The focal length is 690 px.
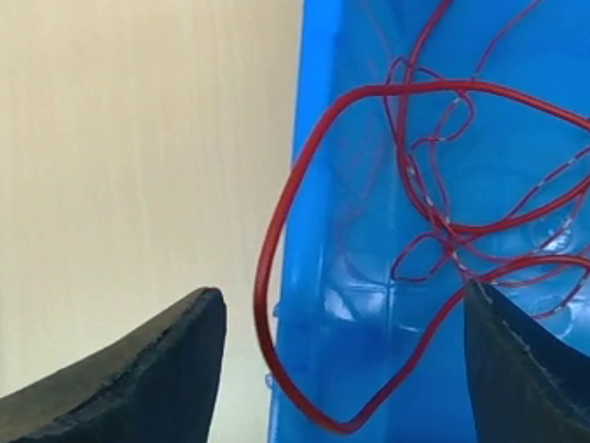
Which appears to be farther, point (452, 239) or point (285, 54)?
point (285, 54)

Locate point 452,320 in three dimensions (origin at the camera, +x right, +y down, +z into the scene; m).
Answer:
(0.062, 0.038, 0.265)

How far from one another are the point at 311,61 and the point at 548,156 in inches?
5.04

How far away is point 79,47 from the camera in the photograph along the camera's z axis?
33.7cm

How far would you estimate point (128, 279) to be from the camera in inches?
12.16

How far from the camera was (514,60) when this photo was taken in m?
0.273

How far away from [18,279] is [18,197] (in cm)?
3.8

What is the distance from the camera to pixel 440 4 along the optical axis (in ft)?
0.921

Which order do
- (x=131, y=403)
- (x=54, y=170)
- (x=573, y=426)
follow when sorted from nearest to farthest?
(x=573, y=426) → (x=131, y=403) → (x=54, y=170)

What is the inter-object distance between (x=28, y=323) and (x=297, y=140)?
19.4cm

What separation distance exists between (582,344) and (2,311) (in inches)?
9.78

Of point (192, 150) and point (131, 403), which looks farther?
point (192, 150)

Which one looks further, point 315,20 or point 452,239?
point 452,239

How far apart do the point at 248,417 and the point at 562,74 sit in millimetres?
188

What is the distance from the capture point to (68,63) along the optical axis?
13.27 inches

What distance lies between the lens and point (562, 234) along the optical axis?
0.848ft

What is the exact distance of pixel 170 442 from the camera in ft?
0.384

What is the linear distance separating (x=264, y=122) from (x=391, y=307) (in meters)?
0.099

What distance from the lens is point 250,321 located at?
0.291 metres

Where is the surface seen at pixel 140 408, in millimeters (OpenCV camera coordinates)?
(-22, 27, 103)

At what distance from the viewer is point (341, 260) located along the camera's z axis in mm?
193

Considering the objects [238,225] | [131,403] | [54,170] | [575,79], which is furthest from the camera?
[54,170]

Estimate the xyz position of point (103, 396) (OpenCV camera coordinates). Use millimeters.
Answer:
(-24, 22, 91)
